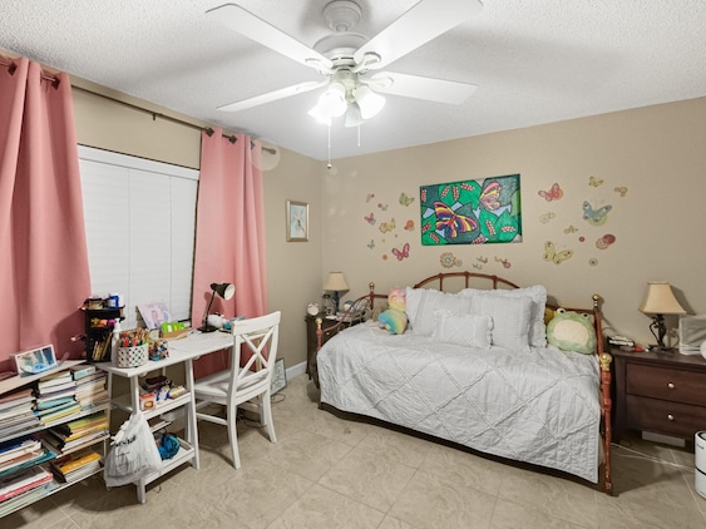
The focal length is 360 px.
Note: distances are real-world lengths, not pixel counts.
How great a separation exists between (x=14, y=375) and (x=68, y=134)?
136 cm

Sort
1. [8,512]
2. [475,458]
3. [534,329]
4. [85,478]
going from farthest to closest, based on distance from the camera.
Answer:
[534,329] > [475,458] > [85,478] > [8,512]

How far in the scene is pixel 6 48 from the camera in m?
1.86

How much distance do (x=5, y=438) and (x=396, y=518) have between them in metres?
1.99

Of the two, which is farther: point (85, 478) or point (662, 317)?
point (662, 317)

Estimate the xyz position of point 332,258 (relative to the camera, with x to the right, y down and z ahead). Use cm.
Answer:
(-26, -7, 441)

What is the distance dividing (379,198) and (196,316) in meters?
2.29

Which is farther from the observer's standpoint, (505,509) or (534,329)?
(534,329)

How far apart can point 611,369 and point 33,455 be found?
3796 millimetres

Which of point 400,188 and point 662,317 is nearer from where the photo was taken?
point 662,317

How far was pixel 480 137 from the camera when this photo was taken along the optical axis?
11.6 feet

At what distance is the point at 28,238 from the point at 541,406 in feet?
10.3

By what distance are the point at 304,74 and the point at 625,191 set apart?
105 inches

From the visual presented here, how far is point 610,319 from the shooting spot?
309 centimetres

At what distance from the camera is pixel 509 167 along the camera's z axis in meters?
3.42

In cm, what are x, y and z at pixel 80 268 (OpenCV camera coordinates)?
(-165, 3, 211)

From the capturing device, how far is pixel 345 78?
5.57 ft

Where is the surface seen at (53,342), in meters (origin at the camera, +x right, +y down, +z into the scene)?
(-1.75, 0.46, 2.05)

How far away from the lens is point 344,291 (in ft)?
14.4

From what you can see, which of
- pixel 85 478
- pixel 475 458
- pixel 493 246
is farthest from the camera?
pixel 493 246

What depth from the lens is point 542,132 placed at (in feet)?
10.8

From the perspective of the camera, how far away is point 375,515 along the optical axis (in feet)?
6.52

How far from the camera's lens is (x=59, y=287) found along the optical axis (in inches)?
81.6
